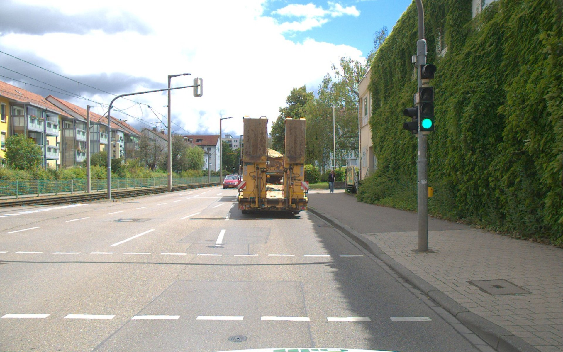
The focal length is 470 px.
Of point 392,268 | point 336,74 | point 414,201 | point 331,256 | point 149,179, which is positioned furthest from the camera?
point 149,179

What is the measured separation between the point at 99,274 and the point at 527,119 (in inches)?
342

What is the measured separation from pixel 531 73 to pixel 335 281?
6.79 m

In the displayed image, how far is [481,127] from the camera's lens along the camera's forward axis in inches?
492

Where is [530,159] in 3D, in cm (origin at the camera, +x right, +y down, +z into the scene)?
(536, -29, 1036)

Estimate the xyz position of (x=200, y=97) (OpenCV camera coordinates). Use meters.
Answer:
(-4.93, -4.14, 27.18)

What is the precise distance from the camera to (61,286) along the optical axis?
663cm

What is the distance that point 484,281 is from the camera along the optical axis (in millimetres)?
6637

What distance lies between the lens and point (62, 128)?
60.2 m

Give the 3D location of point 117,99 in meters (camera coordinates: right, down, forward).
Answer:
(-9.53, -4.00, 26.82)

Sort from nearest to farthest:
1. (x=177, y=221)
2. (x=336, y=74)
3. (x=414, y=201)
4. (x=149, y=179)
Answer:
(x=177, y=221) < (x=414, y=201) < (x=336, y=74) < (x=149, y=179)

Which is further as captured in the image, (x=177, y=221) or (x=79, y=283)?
(x=177, y=221)

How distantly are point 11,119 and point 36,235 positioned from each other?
42.0 metres

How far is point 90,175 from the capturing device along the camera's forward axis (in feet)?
132

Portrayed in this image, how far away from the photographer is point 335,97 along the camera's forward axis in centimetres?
5257

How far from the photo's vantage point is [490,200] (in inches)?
469

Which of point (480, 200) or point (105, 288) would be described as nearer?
point (105, 288)

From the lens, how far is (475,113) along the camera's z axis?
12298mm

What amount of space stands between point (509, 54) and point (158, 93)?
1981 centimetres

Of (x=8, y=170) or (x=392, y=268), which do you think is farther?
(x=8, y=170)

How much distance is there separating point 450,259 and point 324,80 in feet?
136

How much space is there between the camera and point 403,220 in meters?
14.7

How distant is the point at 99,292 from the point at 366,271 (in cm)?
419
